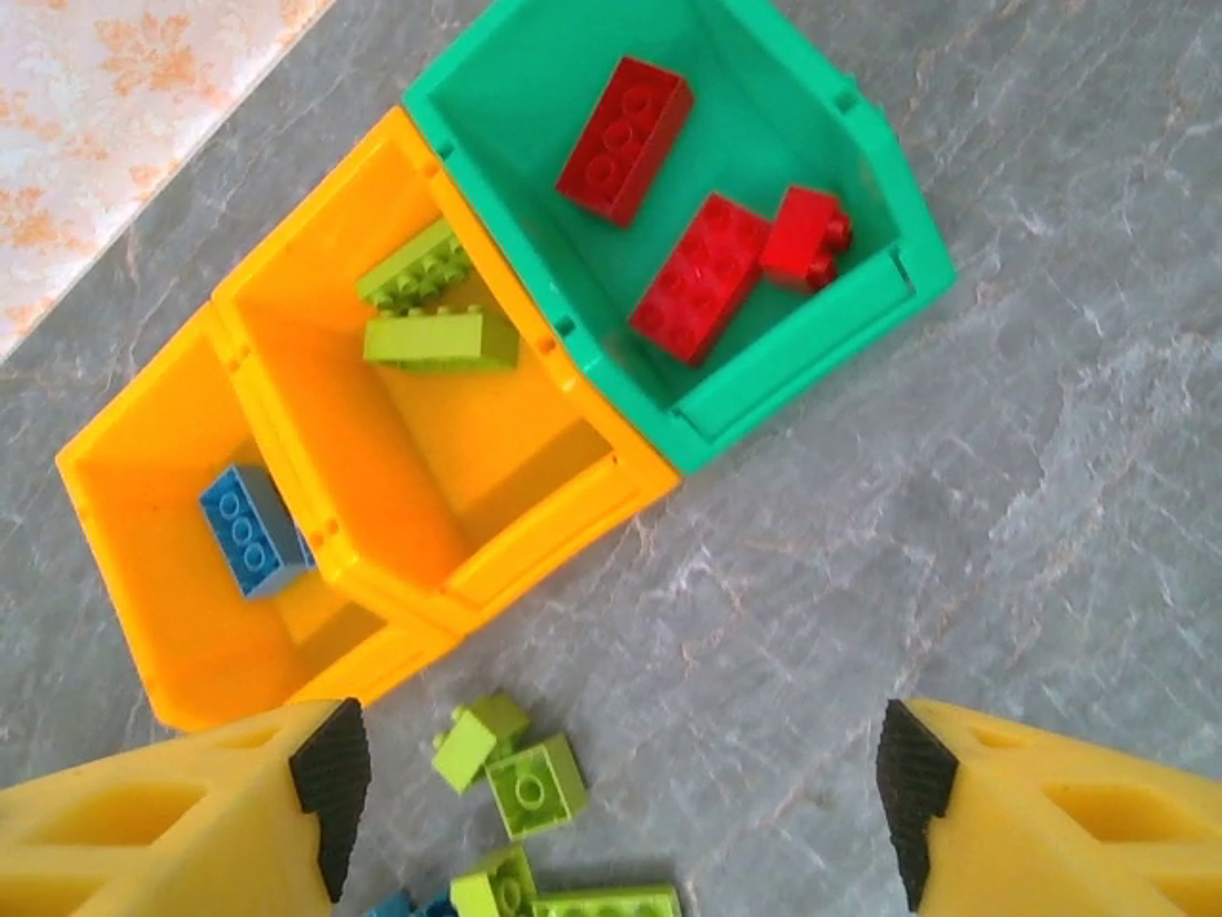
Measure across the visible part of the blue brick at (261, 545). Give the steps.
Real span ~ 6.9 cm
Opposite edges: (224, 470), (282, 587)
Span in the image = sqrt((282 - 224)**2 + (587 - 470)**2) = 131 px
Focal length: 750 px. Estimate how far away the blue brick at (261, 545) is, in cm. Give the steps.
Depth = focal length * real span / span in the image = 750 * 6.9 / 131 = 39.5 cm
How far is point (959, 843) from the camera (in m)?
0.07
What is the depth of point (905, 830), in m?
0.09
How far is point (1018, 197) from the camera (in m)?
0.28
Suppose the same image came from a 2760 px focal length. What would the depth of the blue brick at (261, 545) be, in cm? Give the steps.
Depth = focal length * real span / span in the image = 2760 * 6.9 / 131 = 145.4 cm
